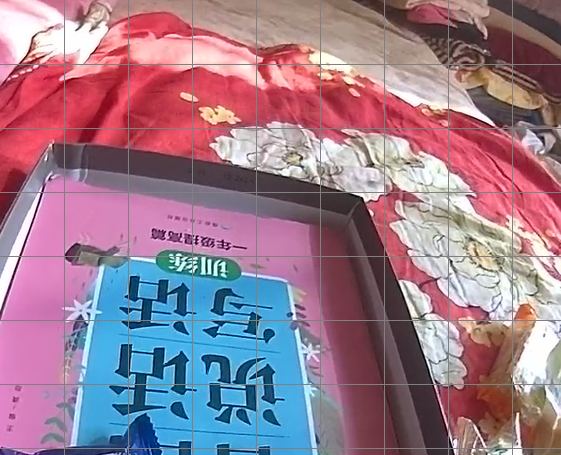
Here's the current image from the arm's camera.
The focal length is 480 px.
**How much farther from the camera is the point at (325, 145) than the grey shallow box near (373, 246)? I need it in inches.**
Roughly 6.2 in.

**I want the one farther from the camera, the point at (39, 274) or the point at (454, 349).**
I'd go with the point at (454, 349).

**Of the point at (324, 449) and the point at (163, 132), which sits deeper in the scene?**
That's the point at (163, 132).

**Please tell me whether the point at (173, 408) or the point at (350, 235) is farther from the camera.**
The point at (350, 235) lies farther out.

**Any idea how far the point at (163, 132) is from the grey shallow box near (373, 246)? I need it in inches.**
Straight line: 7.8 in.

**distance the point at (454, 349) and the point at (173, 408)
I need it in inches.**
Straight line: 7.6 in.

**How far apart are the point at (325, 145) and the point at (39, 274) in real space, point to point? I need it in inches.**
I get 12.3 in.

